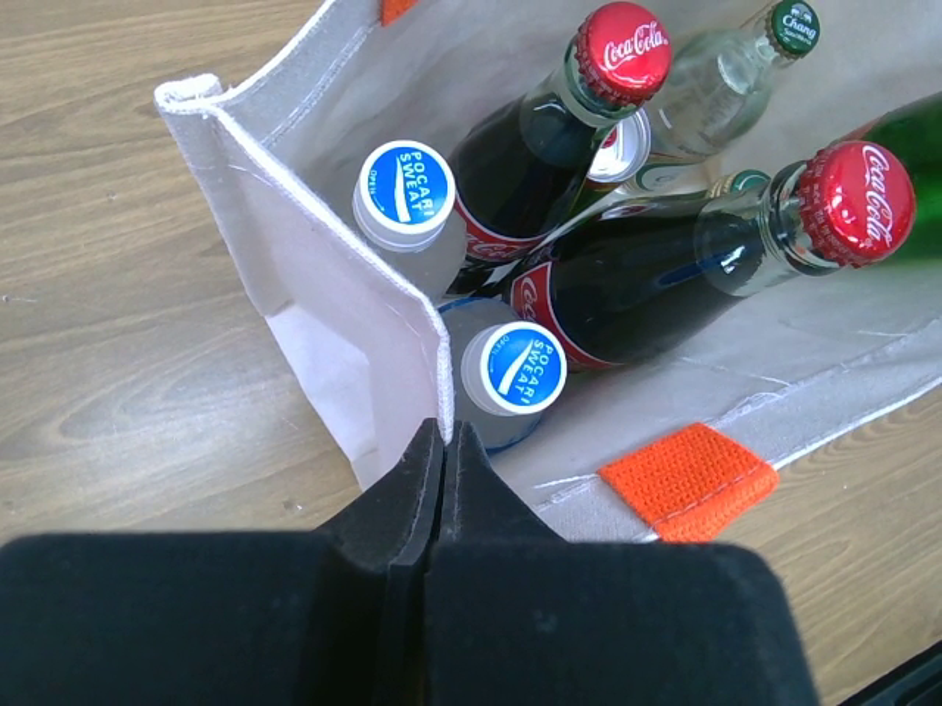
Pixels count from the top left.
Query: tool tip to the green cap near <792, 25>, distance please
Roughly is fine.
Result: around 26 centimeters
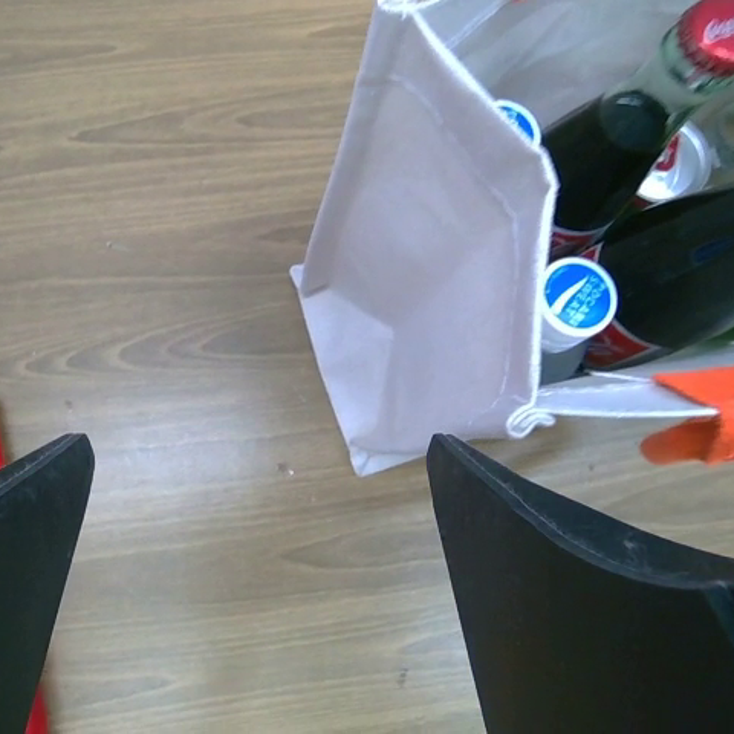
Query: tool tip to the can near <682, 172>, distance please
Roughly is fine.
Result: around 29 centimeters
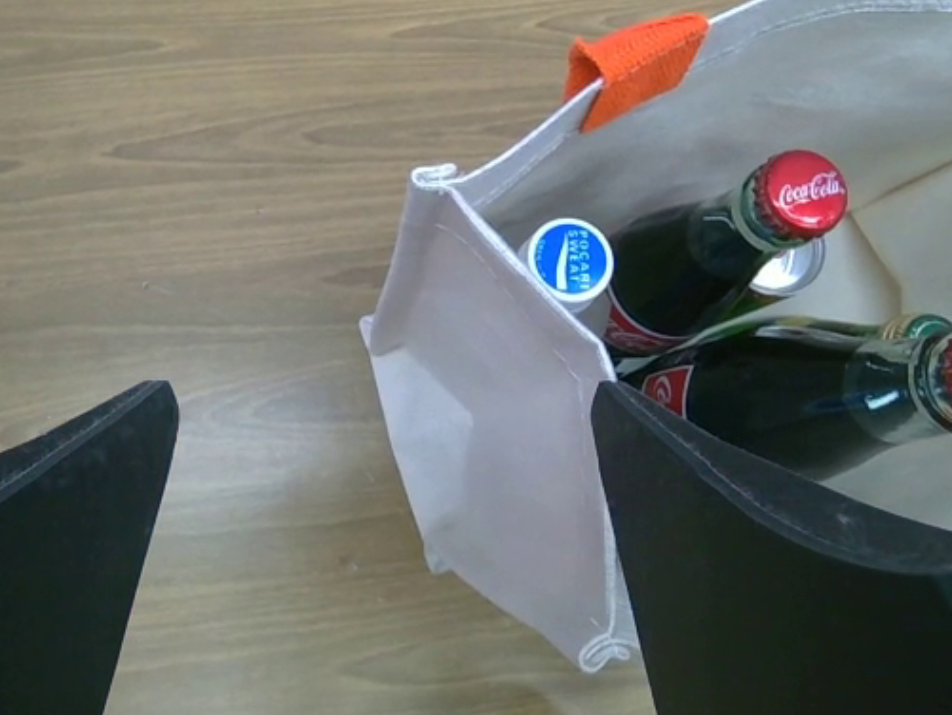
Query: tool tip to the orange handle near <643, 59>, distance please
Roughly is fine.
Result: around 13 centimeters
